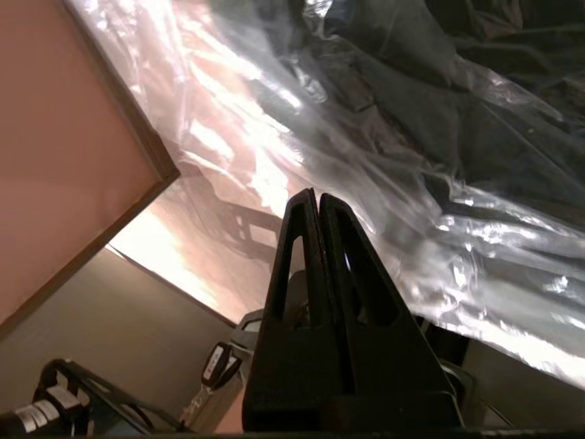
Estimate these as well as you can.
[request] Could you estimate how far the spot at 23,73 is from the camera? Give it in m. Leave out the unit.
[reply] 0.540
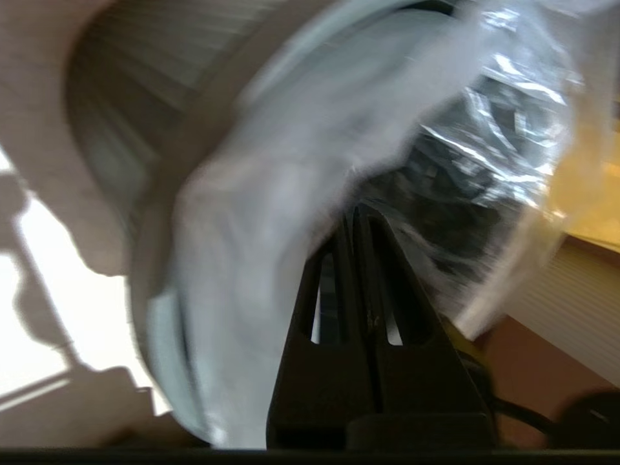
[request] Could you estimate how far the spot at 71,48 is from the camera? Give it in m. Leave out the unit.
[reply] 0.333
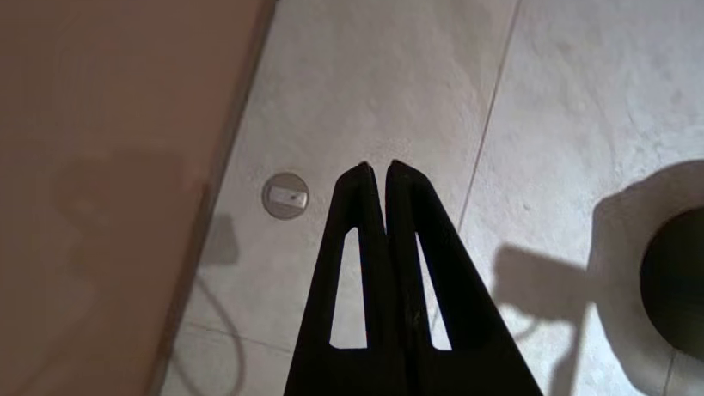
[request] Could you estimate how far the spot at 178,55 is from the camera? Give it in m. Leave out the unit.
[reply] 0.456
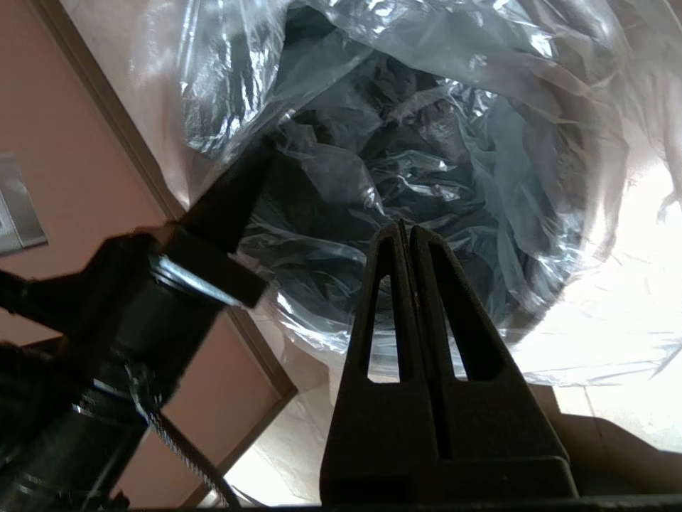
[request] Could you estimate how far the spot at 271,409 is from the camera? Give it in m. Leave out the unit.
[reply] 0.955
